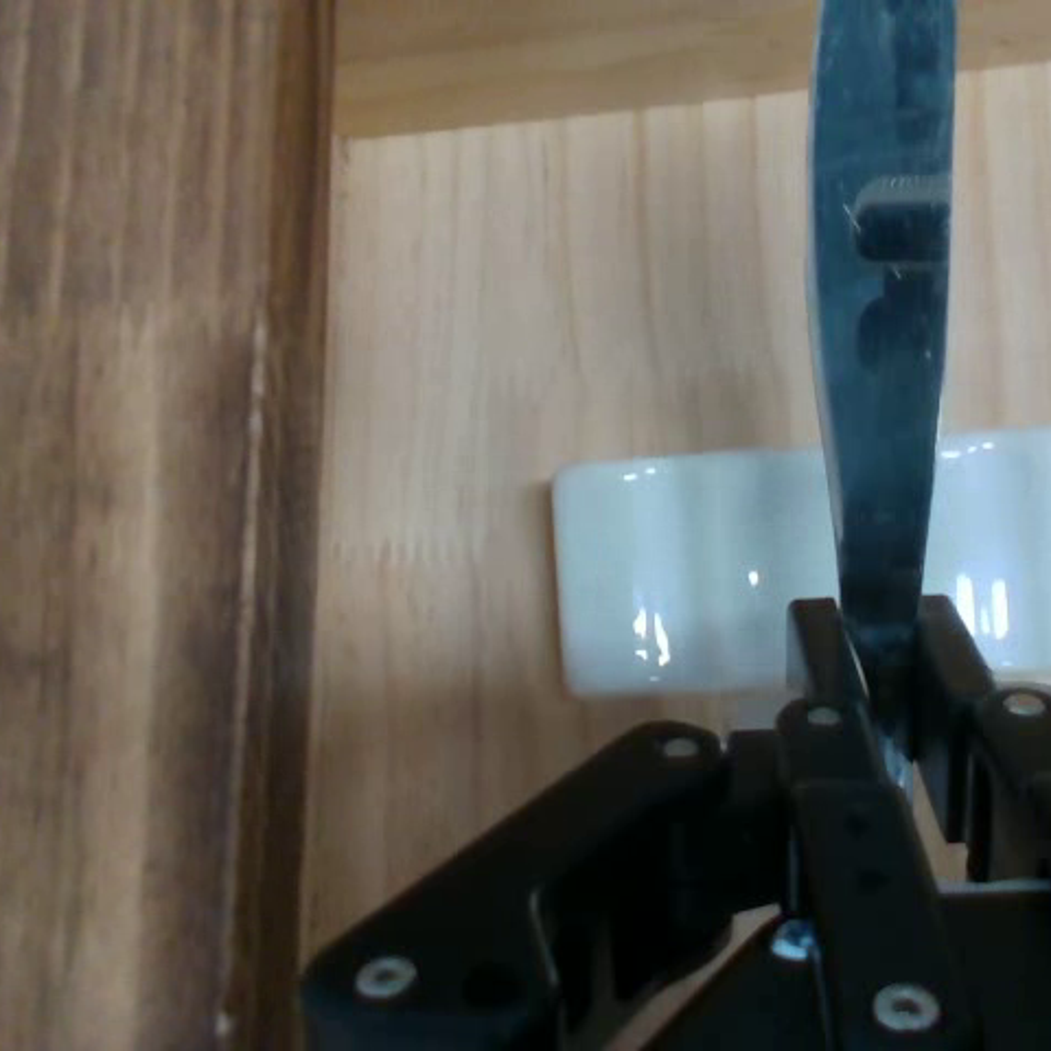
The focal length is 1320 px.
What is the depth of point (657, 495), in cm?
23.8
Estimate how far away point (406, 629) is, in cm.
25.9
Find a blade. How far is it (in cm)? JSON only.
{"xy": [883, 64], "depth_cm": 15.8}
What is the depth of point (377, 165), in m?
0.28
